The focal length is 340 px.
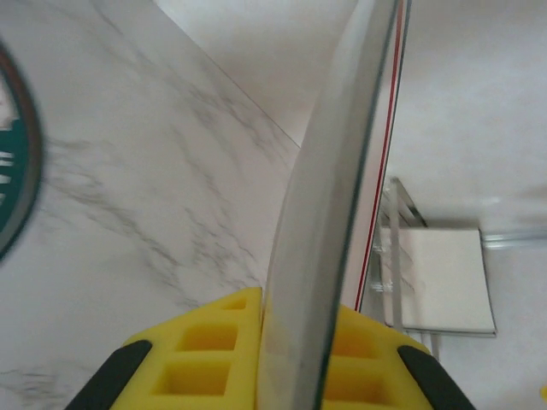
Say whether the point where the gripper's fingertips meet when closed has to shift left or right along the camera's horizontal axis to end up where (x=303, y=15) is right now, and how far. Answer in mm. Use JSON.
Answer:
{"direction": "right", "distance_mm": 30}

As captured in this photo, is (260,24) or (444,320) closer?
(260,24)

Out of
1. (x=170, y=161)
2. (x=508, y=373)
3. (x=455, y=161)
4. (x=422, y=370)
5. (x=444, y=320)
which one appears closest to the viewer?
(x=422, y=370)

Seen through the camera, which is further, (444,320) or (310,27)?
(444,320)

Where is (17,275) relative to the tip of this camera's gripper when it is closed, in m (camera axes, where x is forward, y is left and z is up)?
(0.108, 0.157, -0.014)

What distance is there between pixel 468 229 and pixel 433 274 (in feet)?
0.437

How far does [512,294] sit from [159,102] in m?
0.870

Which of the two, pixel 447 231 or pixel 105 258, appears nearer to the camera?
pixel 105 258

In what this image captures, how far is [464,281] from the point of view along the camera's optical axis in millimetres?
699

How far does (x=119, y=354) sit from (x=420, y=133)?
495 millimetres

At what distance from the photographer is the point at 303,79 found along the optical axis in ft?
1.316

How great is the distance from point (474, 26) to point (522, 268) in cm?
69.8

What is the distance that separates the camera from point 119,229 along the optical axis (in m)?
0.263

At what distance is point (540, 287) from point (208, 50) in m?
0.858

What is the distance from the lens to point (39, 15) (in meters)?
0.235

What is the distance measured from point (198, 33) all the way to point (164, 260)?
9.48 inches

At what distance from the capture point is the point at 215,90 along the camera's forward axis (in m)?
0.386

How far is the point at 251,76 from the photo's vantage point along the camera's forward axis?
40.8cm

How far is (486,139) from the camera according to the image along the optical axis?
466 millimetres

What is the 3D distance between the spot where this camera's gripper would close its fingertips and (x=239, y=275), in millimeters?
290

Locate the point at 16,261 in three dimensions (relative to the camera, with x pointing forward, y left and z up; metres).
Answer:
(0.204, 0.158, -0.036)

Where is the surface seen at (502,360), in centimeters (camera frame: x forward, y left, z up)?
(74.3, -51.6, -35.1)

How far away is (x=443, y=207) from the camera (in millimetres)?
704

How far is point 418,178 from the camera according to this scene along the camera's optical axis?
0.598 m

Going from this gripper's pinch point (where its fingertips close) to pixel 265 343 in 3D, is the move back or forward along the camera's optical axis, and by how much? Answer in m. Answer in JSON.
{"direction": "back", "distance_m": 0.032}

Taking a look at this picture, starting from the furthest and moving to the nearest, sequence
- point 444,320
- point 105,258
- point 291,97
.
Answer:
point 444,320 > point 291,97 > point 105,258

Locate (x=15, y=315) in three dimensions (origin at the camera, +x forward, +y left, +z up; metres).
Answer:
(0.200, 0.155, -0.068)
